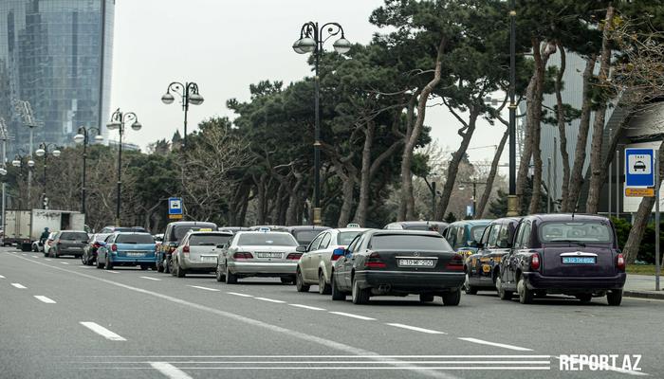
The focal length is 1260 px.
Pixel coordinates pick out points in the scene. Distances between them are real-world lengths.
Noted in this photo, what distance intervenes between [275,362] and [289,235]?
68.5 feet

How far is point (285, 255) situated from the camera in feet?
102

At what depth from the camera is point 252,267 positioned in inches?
1219

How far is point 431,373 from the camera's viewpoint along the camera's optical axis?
10125 millimetres

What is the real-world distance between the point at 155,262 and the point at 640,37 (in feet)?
61.4

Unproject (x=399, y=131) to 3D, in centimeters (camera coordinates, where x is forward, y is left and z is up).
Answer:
(7738, -418, 360)

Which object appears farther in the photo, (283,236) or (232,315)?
(283,236)

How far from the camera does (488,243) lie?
26609 mm

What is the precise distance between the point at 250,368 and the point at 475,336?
432 centimetres

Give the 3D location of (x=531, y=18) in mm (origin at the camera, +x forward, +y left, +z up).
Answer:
(44656, -7103, 6091)

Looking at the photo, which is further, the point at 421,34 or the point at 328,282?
the point at 421,34

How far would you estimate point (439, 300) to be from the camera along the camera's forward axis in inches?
943

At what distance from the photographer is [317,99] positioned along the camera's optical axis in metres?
44.8

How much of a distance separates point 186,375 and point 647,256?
41387mm

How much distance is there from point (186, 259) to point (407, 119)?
125ft

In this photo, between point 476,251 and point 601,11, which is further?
point 601,11

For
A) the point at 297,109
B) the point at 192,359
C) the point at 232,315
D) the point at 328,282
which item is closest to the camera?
the point at 192,359

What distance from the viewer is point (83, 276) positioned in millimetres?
35750

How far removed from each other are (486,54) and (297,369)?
45.5 meters

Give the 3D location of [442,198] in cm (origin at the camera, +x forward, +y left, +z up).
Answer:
(6781, -597, -49)

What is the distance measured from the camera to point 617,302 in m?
22.5

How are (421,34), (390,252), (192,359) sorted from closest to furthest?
(192,359), (390,252), (421,34)

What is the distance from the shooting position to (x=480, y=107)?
2670 inches
